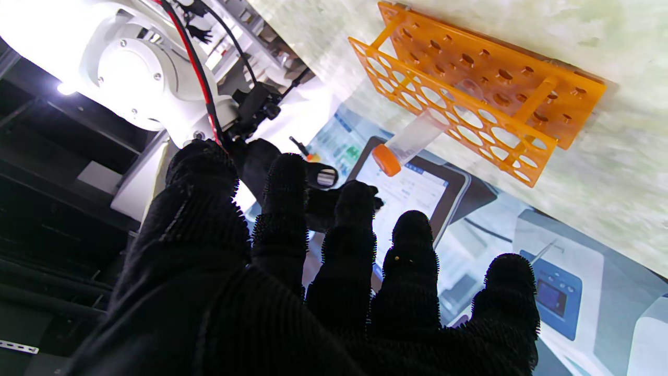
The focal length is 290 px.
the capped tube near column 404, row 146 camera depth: 29 centimetres
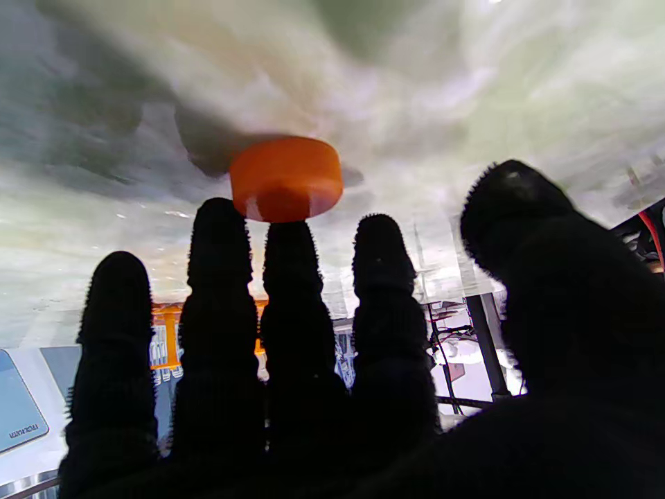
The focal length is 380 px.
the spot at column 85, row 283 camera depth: 21 centimetres
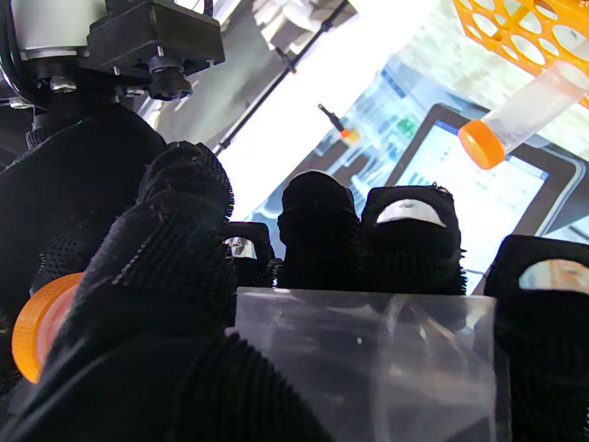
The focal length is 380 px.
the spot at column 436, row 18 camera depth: 52 centimetres
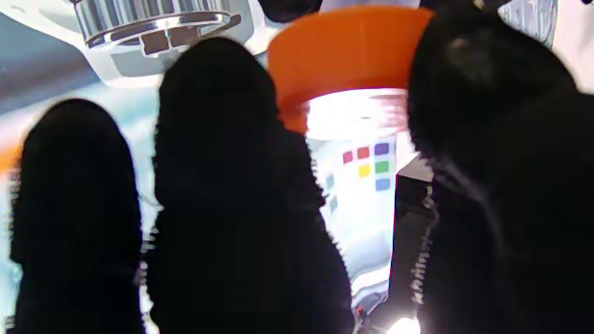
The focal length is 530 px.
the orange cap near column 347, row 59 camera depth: 9 centimetres
